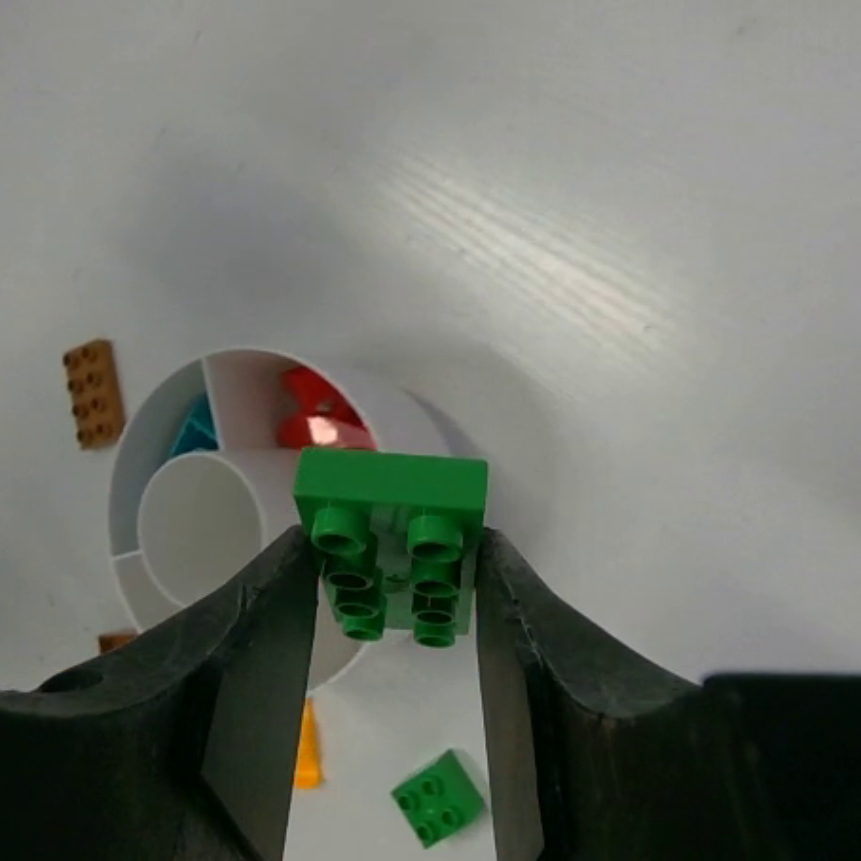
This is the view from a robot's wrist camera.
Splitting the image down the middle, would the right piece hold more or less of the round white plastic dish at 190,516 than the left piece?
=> less
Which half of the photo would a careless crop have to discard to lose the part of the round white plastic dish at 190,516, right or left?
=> left
